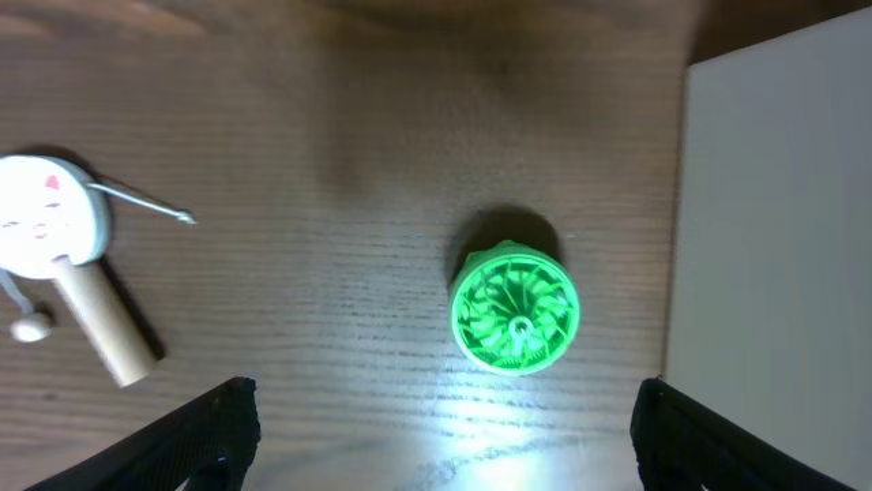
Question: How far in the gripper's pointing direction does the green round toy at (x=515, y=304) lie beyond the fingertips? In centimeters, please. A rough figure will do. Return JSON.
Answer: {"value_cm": 7}

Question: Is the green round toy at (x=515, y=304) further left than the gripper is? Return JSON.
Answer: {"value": false}

